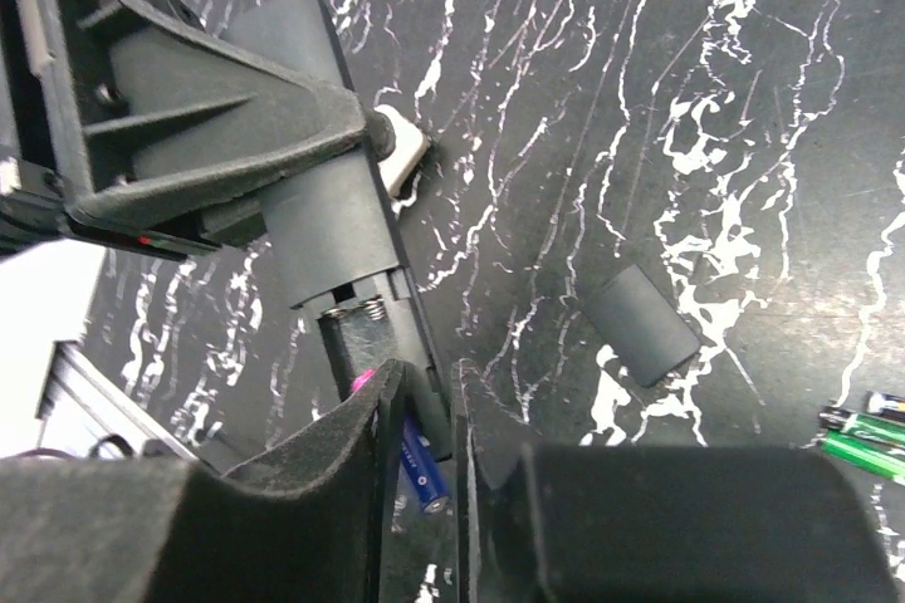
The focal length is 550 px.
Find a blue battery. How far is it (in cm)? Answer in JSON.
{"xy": [422, 472], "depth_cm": 13.9}
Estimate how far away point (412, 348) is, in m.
0.15
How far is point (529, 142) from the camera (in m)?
0.34
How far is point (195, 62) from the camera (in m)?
0.16
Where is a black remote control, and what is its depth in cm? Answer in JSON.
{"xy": [328, 226], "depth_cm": 15.7}
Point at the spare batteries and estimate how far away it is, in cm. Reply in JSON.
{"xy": [894, 440], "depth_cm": 21.9}
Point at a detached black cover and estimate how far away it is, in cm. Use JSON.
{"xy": [642, 325], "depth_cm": 28.1}
